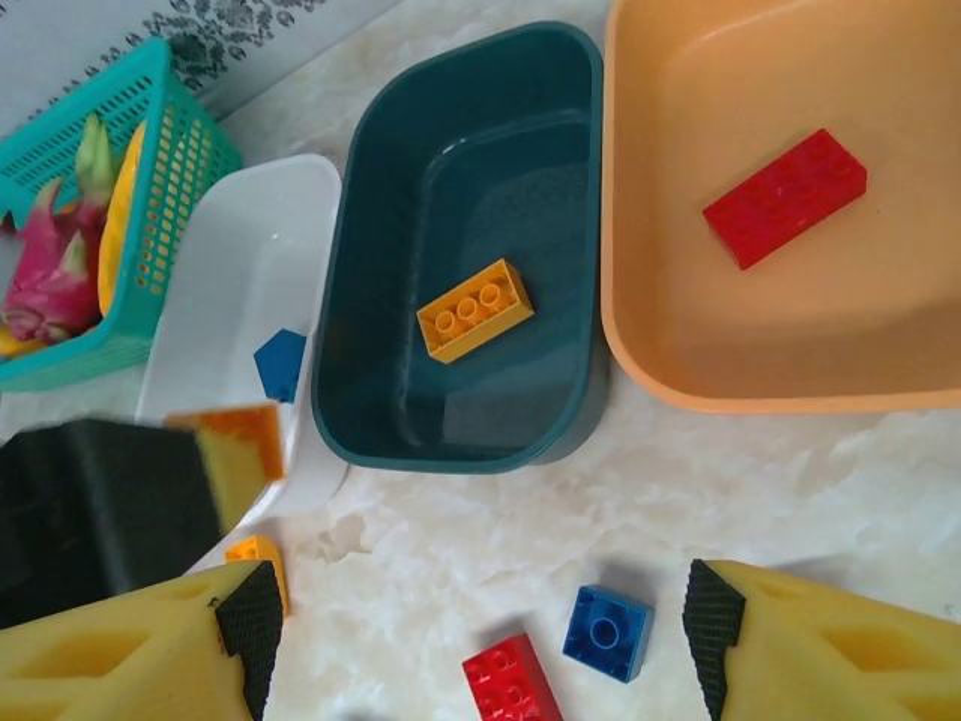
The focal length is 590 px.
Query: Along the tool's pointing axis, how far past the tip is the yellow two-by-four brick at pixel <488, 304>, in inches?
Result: ~10.1 in
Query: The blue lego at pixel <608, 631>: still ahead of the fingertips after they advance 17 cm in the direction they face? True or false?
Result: false
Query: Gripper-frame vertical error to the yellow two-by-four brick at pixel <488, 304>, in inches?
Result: 1.7 in down
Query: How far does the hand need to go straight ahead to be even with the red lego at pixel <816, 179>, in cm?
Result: ~20.8 cm
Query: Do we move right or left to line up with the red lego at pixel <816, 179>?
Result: right
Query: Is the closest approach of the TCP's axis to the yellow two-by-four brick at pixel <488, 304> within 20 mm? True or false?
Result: false
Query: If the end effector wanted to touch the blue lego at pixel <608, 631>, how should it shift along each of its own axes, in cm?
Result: 5.8 cm right; 15.0 cm down; 11.8 cm forward
